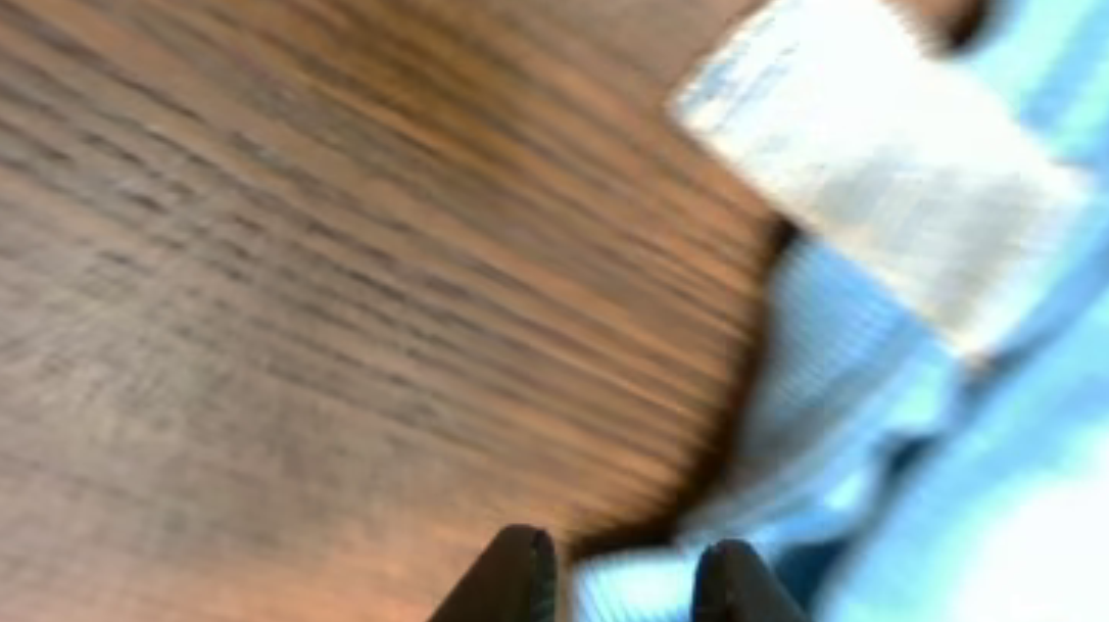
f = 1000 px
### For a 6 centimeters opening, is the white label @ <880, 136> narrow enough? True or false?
True.

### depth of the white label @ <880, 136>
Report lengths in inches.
Approx. 4.9 inches.

